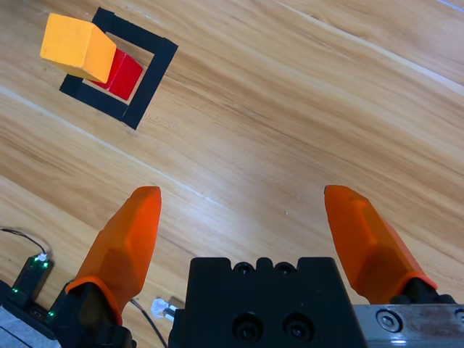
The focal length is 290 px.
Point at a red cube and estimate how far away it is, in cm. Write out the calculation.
Location: (122, 75)
Opposite edges: (109, 91), (130, 56)
Size in pixels = √((130 - 109)² + (91 - 56)²) = 41 px
Physical size ≈ 4.0 cm
Distance = focal length × physical size / size in pixels = 290 × 4.0 / 41 = 28.3 cm
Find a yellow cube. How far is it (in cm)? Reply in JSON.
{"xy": [75, 46], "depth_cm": 23.3}
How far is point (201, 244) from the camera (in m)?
0.307
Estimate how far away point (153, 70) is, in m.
0.309
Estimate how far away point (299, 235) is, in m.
0.298
